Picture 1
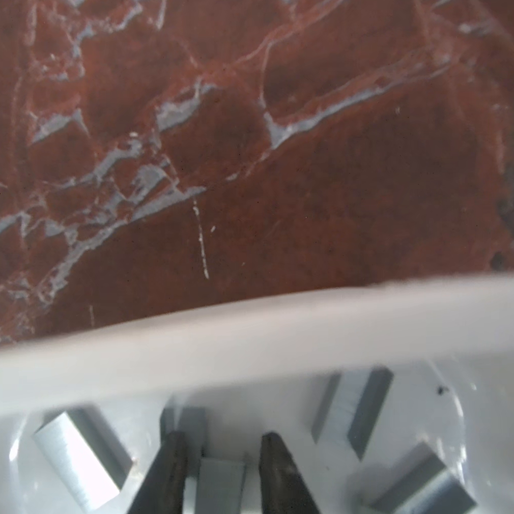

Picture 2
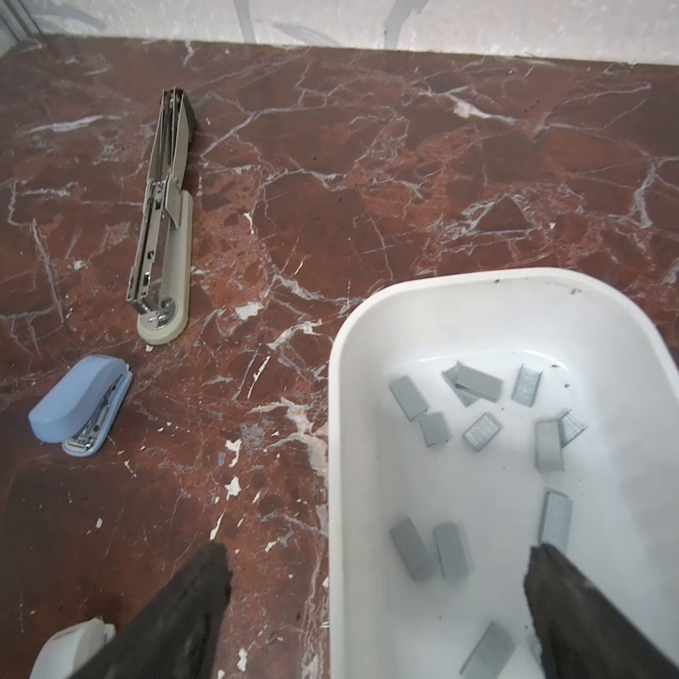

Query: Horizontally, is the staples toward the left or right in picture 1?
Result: left
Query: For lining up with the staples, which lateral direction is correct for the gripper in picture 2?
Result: right
